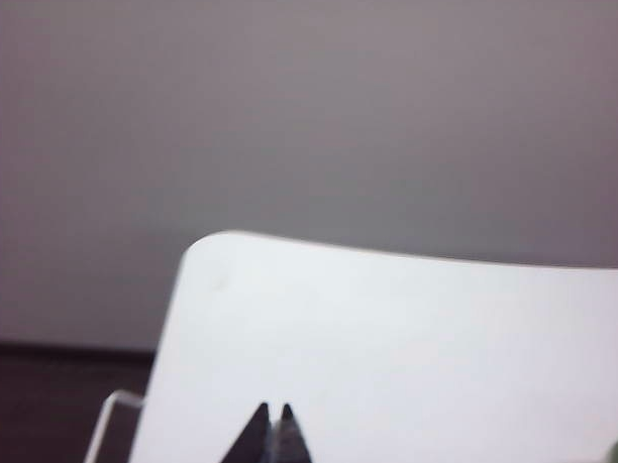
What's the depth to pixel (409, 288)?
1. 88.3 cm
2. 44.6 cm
2
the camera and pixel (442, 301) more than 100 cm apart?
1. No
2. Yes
1
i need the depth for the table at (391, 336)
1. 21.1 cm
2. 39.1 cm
2
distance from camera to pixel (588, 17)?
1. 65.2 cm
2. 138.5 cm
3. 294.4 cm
1
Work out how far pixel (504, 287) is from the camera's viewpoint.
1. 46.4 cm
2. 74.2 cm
1
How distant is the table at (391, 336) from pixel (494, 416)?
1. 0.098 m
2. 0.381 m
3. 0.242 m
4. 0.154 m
1
